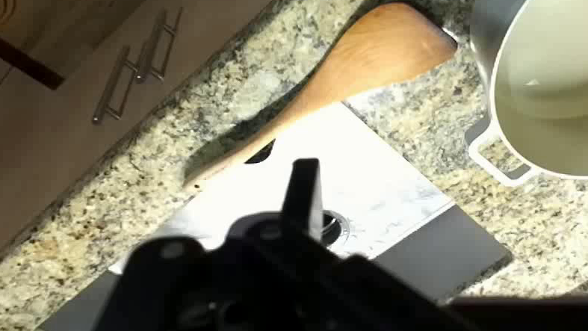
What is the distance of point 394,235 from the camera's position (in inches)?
36.22

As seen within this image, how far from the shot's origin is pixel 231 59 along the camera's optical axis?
1.687 feet

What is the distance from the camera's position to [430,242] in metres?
0.872

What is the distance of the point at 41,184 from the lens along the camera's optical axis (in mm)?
761

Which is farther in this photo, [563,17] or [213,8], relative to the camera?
[213,8]

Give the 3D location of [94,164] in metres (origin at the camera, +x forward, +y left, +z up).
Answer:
(0.610, 0.206, 0.003)

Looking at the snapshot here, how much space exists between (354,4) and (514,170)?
8.48 inches

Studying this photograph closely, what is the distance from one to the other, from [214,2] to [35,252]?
362mm

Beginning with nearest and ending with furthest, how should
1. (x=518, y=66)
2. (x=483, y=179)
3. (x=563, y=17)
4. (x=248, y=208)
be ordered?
1. (x=563, y=17)
2. (x=518, y=66)
3. (x=483, y=179)
4. (x=248, y=208)

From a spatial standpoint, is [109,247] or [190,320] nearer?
[190,320]

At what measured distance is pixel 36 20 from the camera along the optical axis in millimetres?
1379

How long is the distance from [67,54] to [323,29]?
3.681 feet

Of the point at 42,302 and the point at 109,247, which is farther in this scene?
the point at 42,302

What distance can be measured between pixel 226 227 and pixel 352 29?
18.81 inches

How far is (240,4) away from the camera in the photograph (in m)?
0.599

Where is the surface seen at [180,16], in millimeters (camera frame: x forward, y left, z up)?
(850, 170, 226)

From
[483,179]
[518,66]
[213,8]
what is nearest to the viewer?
[518,66]

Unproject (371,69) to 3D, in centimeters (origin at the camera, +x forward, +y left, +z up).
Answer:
(51.4, -7.4, 9.2)

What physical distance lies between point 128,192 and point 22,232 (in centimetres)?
13.6

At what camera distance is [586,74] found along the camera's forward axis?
1.706ft

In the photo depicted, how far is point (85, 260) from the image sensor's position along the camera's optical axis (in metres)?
0.678

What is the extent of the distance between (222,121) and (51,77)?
1.049 m

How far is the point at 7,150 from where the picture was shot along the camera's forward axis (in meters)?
1.207
